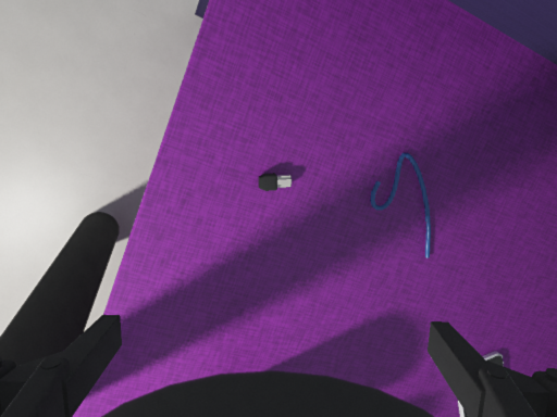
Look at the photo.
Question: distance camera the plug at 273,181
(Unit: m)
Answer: 0.419

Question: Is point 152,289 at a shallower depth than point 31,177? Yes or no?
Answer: yes

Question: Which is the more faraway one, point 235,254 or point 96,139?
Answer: point 96,139

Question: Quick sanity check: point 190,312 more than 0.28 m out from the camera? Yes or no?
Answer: yes

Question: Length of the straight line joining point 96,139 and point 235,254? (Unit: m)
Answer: 0.669

